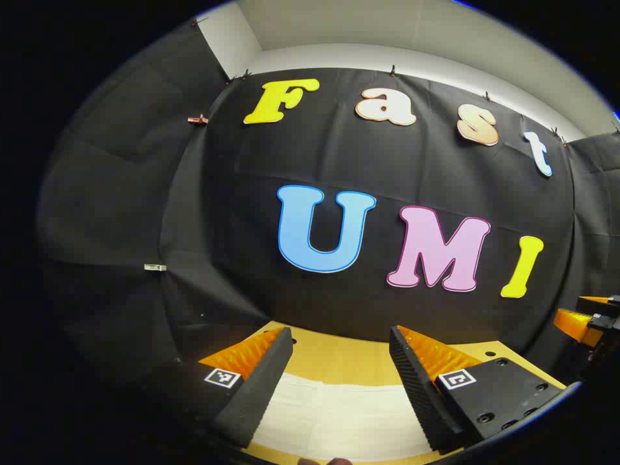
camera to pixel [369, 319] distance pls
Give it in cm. 68.6 centimetres
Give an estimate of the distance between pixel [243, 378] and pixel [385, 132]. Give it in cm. 75.2 centimetres
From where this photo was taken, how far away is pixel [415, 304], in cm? 62.4 centimetres
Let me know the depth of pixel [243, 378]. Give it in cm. 7.0 centimetres
